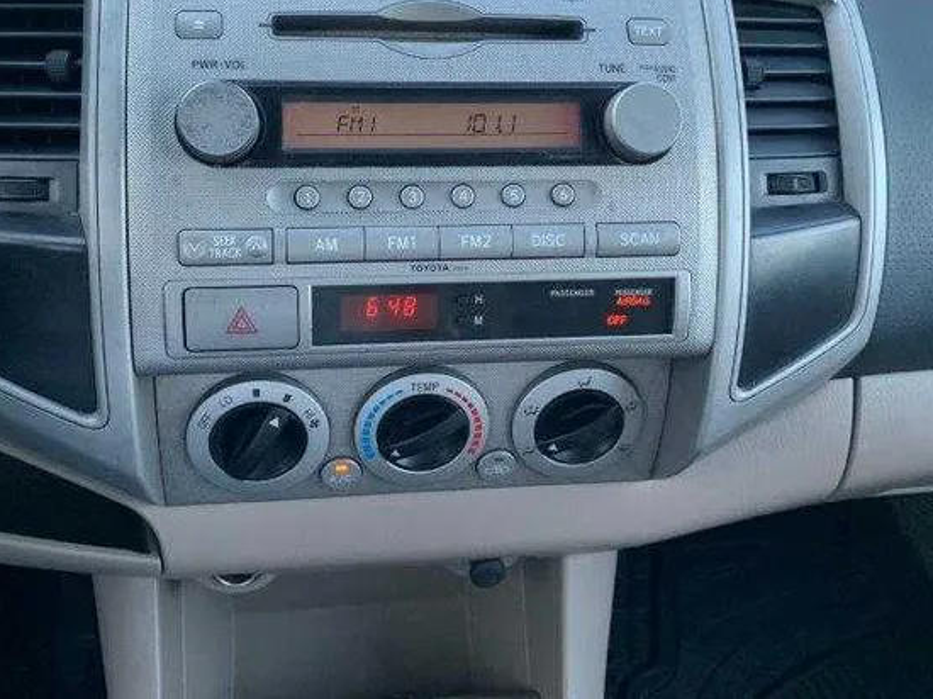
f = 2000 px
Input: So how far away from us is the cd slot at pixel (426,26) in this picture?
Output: Roughly 83.4 centimetres
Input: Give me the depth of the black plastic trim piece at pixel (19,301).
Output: Roughly 82.9 centimetres
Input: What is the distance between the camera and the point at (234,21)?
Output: Roughly 81.6 centimetres
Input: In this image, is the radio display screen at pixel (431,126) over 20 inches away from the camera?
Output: Yes
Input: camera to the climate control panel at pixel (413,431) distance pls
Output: Roughly 85.9 centimetres
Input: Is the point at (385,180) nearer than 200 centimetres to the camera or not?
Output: Yes
